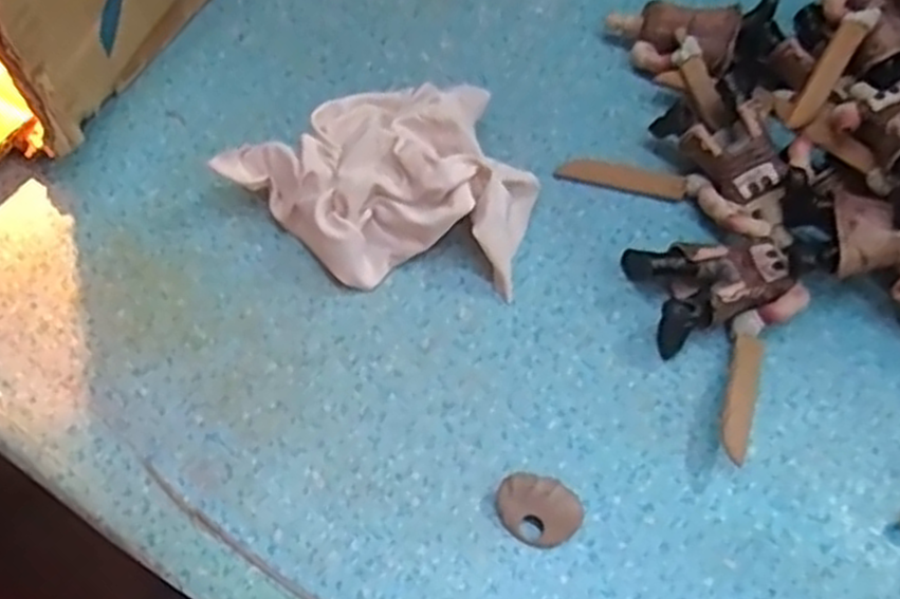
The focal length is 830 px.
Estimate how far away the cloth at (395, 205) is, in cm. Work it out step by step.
Edge pixels: (209, 165), (540, 188)
Physical size ≈ 11.2 cm
Apparent size = √((540 − 209)² + (188 − 165)²) = 332 px
Depth = focal length × physical size ÷ apparent size = 830 × 11.2 ÷ 332 = 28.0 cm
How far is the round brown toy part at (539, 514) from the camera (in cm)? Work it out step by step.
Edge pixels: (496, 509), (583, 509)
Physical size ≈ 2.5 cm
Apparent size = 583 − 496 = 87 px
Depth = focal length × physical size ÷ apparent size = 830 × 2.5 ÷ 87 = 23.9 cm
